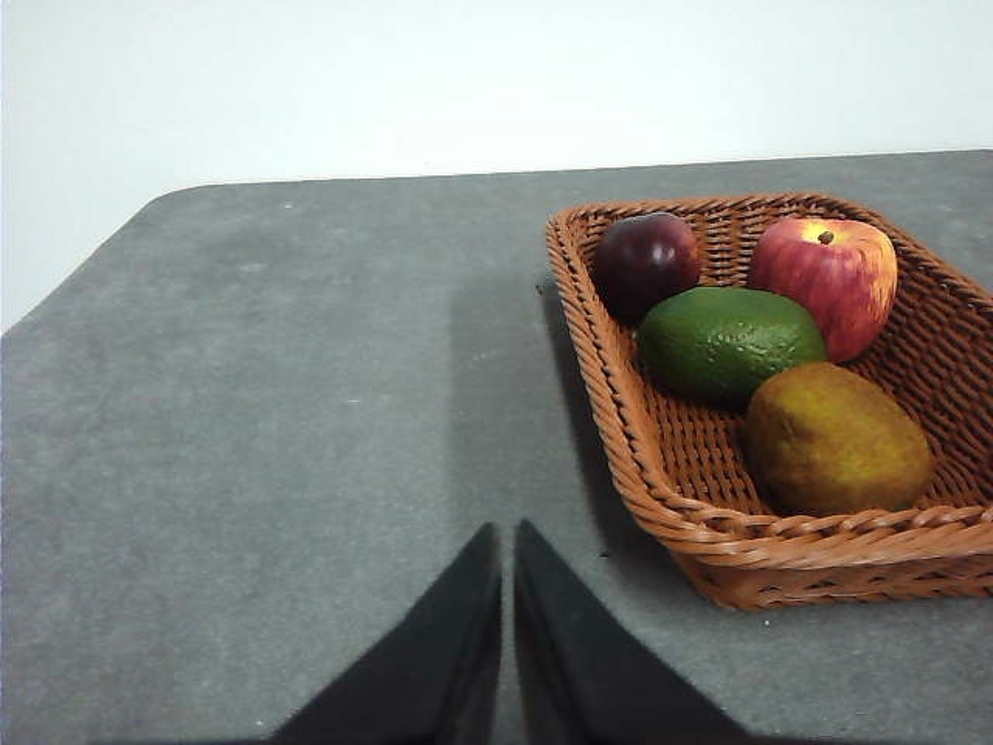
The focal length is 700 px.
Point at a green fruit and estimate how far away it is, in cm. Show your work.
Location: (730, 340)
Opposite edges: (656, 381), (794, 301)
Apparent span = √((794 − 656)² + (381 − 301)²) = 160 px
Real span ≈ 7.2 cm
Depth = focal length × real span / apparent span = 700 × 7.2 / 160 = 31.5 cm
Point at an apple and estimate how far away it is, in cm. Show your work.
Location: (826, 278)
Opposite edges: (779, 220), (885, 323)
Apparent span = √((885 − 779)² + (323 − 220)²) = 148 px
Real span ≈ 7.2 cm
Depth = focal length × real span / apparent span = 700 × 7.2 / 148 = 34.1 cm
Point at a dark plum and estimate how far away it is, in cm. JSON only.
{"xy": [646, 263], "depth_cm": 37.6}
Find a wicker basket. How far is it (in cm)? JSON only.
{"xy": [730, 512], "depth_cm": 21.0}
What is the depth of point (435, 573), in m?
0.27
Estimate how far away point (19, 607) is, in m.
0.26
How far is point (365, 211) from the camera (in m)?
0.62
